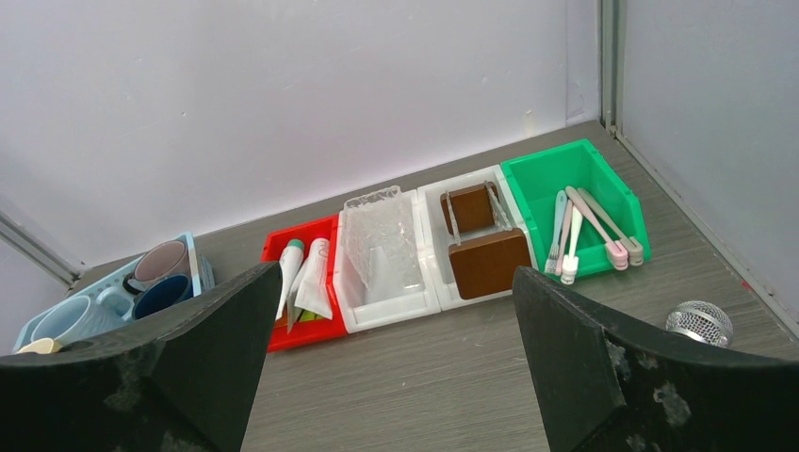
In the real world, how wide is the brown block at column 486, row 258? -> 0.078 meters
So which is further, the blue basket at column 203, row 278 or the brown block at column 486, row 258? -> the blue basket
